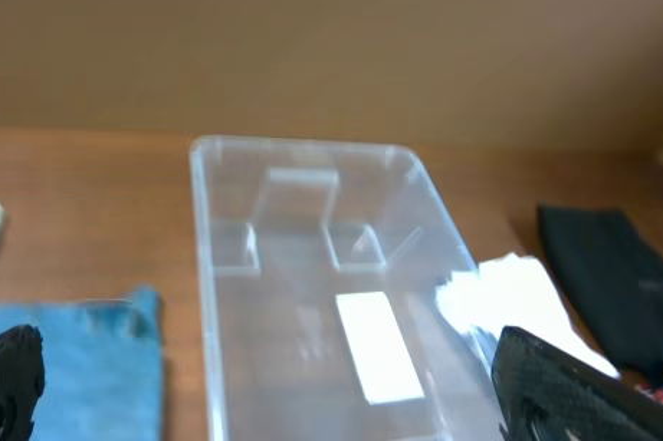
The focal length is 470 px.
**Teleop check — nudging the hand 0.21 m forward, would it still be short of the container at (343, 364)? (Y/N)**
Y

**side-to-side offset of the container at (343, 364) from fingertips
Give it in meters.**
right: 0.077

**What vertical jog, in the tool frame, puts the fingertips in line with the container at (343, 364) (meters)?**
down: 0.324

